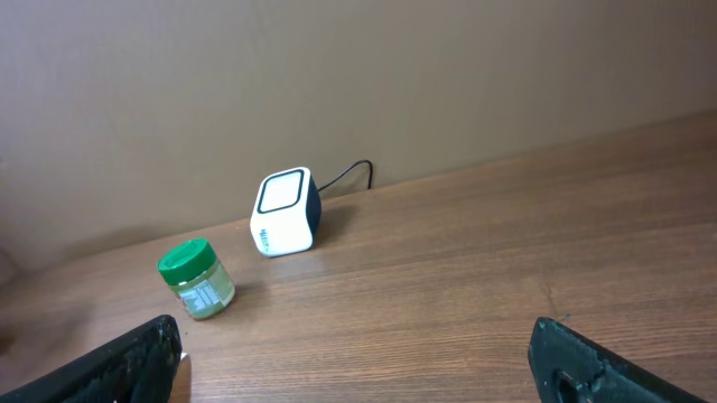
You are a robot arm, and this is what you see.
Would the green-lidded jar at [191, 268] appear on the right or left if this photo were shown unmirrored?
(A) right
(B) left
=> (B) left
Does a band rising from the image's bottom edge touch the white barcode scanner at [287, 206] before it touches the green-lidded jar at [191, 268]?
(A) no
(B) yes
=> (A) no
